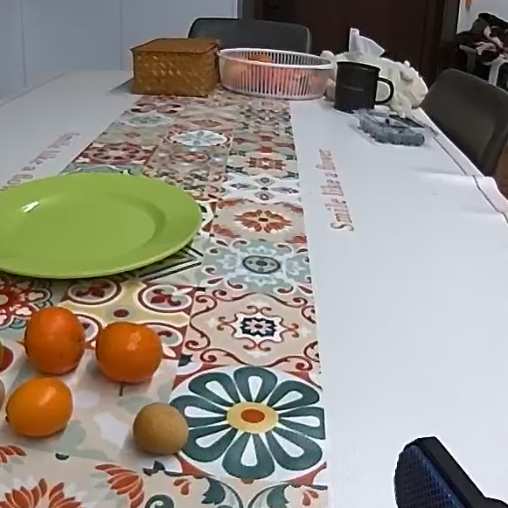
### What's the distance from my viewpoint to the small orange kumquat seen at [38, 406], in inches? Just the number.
11

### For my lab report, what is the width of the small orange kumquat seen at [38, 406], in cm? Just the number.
4

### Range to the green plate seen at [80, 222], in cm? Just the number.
51

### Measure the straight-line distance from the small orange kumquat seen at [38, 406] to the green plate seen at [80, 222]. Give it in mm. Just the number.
269

